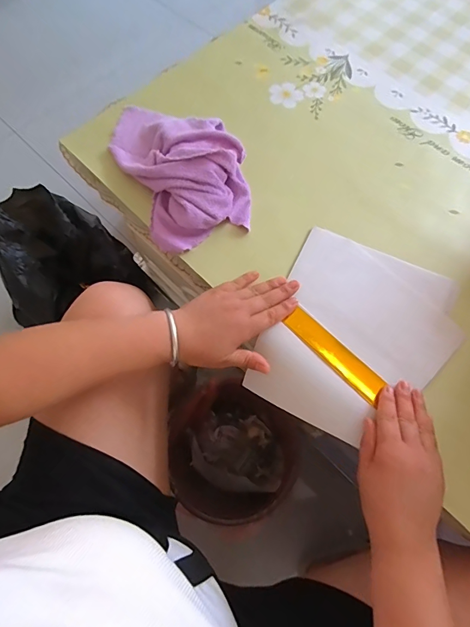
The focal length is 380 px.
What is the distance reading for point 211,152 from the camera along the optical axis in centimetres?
50.1

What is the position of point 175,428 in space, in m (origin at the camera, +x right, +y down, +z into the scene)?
(-0.102, 0.198, 0.652)

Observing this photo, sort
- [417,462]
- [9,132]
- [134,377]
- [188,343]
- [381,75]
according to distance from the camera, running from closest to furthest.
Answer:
[417,462]
[188,343]
[134,377]
[381,75]
[9,132]

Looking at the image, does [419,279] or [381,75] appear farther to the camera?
[381,75]

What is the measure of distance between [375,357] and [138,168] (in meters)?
0.403

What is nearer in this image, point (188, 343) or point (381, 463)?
point (381, 463)

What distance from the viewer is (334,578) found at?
49.0 cm

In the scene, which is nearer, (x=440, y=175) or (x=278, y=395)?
(x=278, y=395)

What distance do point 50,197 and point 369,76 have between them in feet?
2.410

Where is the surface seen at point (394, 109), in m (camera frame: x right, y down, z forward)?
(0.254, -0.325, 0.606)

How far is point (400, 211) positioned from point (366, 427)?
1.022ft

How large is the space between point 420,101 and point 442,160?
125 mm

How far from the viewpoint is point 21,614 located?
0.722ft

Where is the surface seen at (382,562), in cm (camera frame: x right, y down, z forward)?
(13.3, 22.6, 34.4)

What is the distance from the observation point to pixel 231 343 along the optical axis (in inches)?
16.96

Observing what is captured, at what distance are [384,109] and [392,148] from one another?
81 mm

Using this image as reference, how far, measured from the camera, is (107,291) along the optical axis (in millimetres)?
502

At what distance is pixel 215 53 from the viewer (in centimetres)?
66.5

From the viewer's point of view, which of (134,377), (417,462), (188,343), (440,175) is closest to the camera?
(417,462)

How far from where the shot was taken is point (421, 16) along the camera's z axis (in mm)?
691

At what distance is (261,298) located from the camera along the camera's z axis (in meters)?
0.463

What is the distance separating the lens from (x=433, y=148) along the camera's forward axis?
57.4cm

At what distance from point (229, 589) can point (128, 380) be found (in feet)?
0.934
